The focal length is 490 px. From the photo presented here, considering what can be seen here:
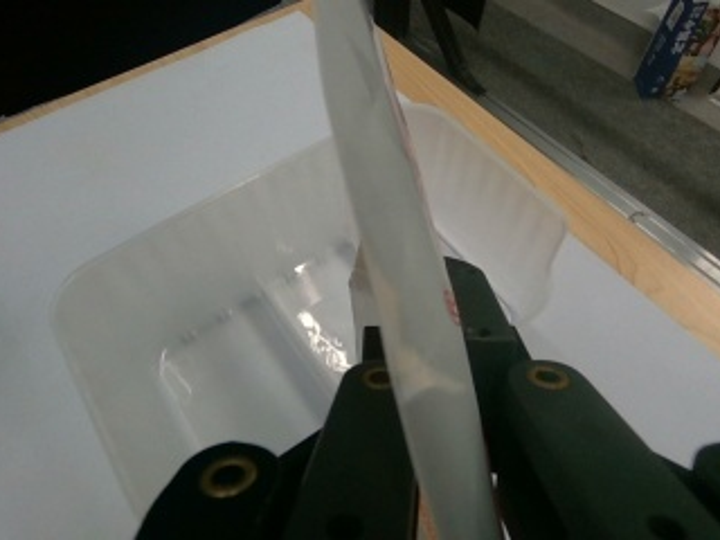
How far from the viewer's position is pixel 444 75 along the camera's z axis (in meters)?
1.391

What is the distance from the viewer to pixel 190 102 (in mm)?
437

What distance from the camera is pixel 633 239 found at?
1.212ft

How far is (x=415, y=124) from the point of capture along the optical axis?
1.008 ft

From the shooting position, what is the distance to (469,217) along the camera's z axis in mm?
315

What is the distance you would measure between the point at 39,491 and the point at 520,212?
1.017 ft

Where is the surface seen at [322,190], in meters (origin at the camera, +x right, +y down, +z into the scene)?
(-0.022, -0.049, 0.302)

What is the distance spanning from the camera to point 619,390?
0.292 meters

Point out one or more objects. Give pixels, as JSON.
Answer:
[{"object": "packet", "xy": [399, 259]}, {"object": "clear plastic container", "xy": [253, 338]}]

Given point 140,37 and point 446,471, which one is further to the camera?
point 140,37

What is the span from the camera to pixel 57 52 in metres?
0.532

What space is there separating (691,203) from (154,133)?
47.93 inches

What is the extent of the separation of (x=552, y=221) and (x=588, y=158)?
3.630 feet

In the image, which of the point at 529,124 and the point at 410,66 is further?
the point at 529,124

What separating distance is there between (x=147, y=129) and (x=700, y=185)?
50.22 inches

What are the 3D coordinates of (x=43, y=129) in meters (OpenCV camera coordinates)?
(-0.264, -0.118, 0.423)

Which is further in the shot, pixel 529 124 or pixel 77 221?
pixel 529 124

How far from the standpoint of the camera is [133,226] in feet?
1.216
